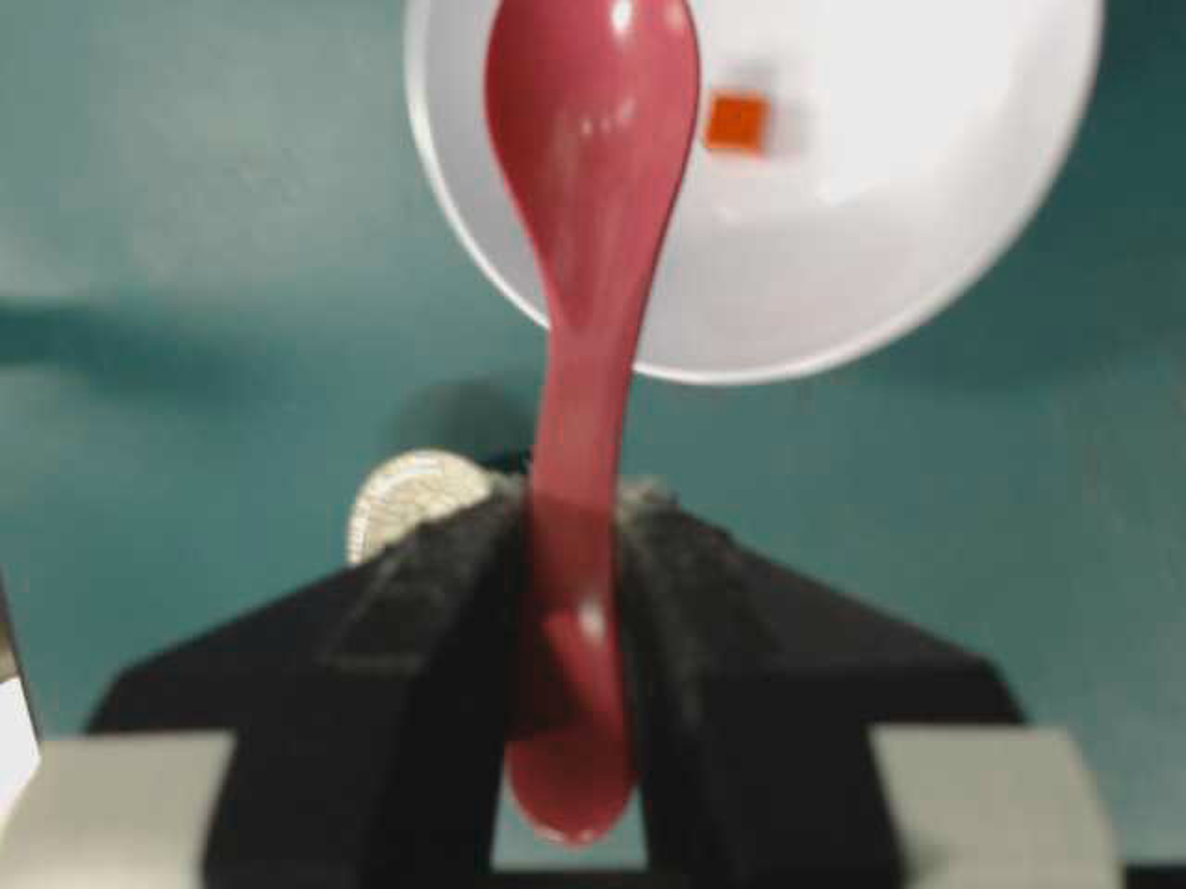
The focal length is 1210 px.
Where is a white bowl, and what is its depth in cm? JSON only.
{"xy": [890, 206], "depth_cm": 28.7}
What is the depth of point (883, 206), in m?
0.29
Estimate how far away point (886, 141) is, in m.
0.29
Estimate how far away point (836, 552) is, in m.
0.33
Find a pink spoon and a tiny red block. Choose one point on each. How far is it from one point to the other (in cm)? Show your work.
Pink spoon: pixel (593, 278), depth ≈ 16.2 cm
Tiny red block: pixel (736, 125), depth ≈ 30.4 cm
Difference across the image ≈ 7.1 cm
Depth difference = 30.4 - 16.2 = 14.2 cm
Straight-line distance = √(difference across the image² + depth difference²) = √(7.1² + 14.2²) = 15.9 cm
